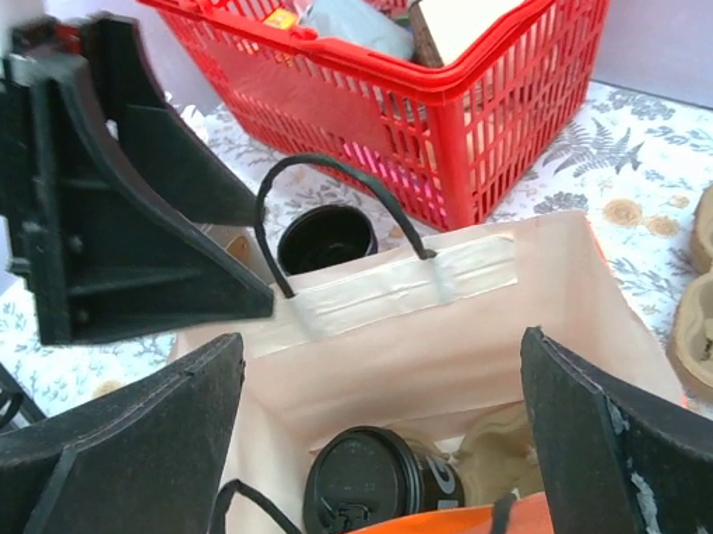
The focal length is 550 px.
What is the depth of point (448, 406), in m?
0.415
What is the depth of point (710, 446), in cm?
7.4
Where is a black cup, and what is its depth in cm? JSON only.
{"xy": [368, 480], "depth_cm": 33.8}
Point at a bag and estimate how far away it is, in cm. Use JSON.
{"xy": [400, 338], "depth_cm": 32.1}
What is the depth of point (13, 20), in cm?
18.2
